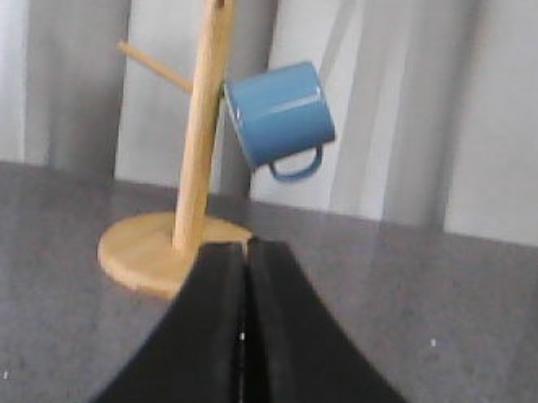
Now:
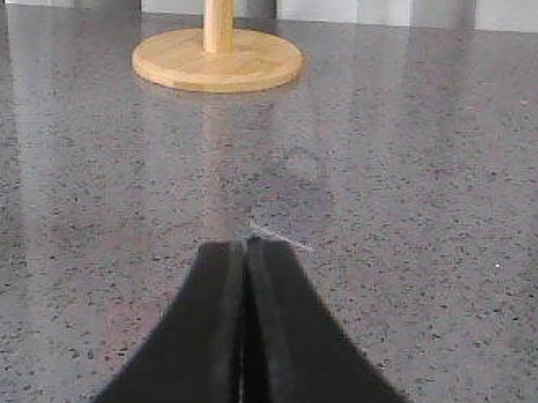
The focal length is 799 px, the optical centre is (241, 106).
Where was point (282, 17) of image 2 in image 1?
[255, 198]
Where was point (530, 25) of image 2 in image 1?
[498, 232]
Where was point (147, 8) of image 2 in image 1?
[120, 174]
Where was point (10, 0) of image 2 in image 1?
out of view
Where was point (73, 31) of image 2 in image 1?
[42, 202]
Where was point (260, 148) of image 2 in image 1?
hidden
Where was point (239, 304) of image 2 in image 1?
on the gripper
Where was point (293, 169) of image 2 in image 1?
out of view
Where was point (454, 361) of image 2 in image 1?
out of view
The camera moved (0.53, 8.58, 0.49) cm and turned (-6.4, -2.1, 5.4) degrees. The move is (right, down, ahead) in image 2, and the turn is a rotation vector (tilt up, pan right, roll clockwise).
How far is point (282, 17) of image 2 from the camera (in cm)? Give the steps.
Same point in image 1: (255, 198)
Lens distortion: small
With the camera's turn undone = (255, 198) rotated by (6.4, 2.1, -5.4) degrees = (288, 105)
Shift in y = 105 − 17 = 88 px
Pixels from centre = 105 − 106 = -1 px
Depth = (focal length × move down − pixels from centre × move ahead) / shift = (799 × 8.58 − (-1) × 0.49) / 88 = (6855.42 − (-0.49)) / 88 = 6855.91 / 88 = 77.9 cm
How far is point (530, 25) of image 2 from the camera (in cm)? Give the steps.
Same point in image 1: (498, 232)
Lens distortion: small
With the camera's turn undone = (498, 232) rotated by (6.4, 2.1, -5.4) degrees = (535, 117)
Shift in y = 117 − 25 = 92 px
Pixels from centre = 117 − 106 = 11 px
Depth = (focal length × move down − pixels from centre × move ahead) / shift = (799 × 8.58 − 11 × 0.49) / 92 = (6855.42 − 5.39) / 92 = 6850.03 / 92 = 74.5 cm
